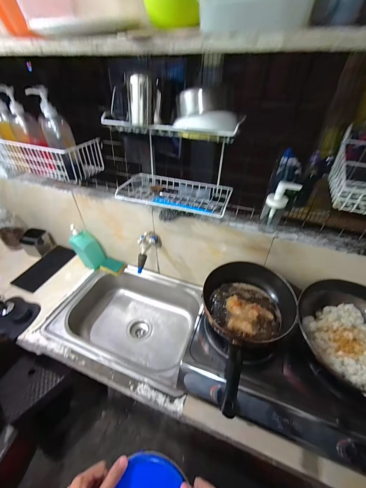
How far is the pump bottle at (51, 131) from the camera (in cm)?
69.4
